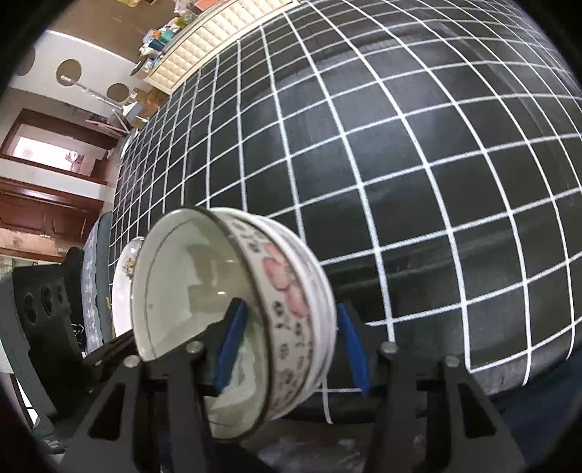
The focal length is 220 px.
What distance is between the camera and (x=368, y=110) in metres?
0.14

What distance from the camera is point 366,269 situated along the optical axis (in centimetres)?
13.6

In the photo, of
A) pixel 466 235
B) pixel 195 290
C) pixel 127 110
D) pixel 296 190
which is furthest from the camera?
pixel 127 110

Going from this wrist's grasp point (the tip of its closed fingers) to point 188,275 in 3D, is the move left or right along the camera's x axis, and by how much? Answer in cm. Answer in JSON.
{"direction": "left", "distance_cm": 6.9}

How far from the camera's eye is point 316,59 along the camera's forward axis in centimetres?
17.7

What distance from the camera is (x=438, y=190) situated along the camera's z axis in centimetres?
11.7

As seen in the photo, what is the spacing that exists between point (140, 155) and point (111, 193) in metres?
2.30

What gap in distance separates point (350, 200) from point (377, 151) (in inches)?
1.65

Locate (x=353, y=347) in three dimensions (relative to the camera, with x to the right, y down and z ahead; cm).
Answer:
(2.5, 4.1, 8.2)

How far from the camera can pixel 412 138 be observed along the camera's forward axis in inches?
5.01

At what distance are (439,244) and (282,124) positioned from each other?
165mm

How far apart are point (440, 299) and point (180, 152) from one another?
0.34m

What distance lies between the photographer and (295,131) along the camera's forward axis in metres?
0.18

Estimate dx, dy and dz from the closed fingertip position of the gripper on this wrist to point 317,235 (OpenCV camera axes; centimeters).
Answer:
(1.7, -4.5, 2.7)

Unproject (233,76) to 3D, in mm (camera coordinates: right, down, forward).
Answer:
(-84, -245, 244)

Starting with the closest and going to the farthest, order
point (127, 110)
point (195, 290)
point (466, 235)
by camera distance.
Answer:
point (466, 235) → point (195, 290) → point (127, 110)

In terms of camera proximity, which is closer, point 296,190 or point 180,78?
point 296,190

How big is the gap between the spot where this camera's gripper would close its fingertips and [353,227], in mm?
65

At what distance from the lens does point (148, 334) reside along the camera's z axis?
0.12 m

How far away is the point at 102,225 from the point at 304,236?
0.80m

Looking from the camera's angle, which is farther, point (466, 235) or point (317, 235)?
point (317, 235)

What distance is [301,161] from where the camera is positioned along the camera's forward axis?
17.0cm

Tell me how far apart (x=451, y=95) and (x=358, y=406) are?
0.805 feet

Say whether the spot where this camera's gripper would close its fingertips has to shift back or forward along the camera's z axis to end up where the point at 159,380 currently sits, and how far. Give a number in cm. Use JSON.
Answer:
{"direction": "back", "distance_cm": 7.1}

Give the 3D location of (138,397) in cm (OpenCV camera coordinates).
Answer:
(-4.8, 4.8, 4.5)

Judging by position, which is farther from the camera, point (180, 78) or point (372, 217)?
point (180, 78)

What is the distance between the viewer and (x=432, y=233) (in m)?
0.12
